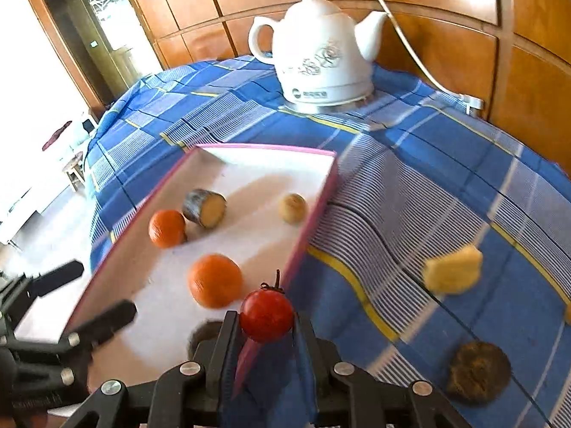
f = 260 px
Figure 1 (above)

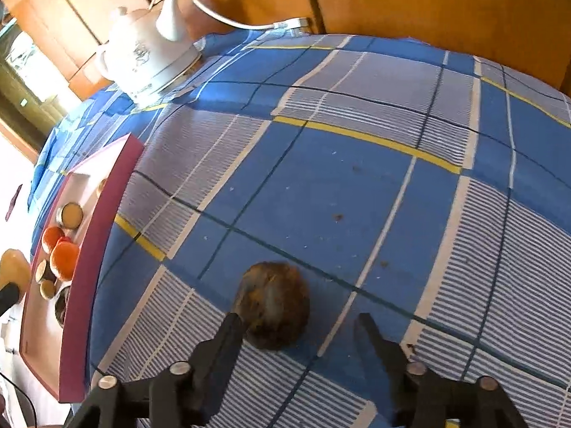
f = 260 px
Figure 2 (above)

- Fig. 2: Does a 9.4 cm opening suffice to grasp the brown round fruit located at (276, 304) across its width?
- Yep.
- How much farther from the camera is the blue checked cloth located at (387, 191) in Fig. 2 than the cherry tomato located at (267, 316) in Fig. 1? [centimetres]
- 4.8 cm.
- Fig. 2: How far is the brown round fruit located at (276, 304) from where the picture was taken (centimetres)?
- 11.7 cm.
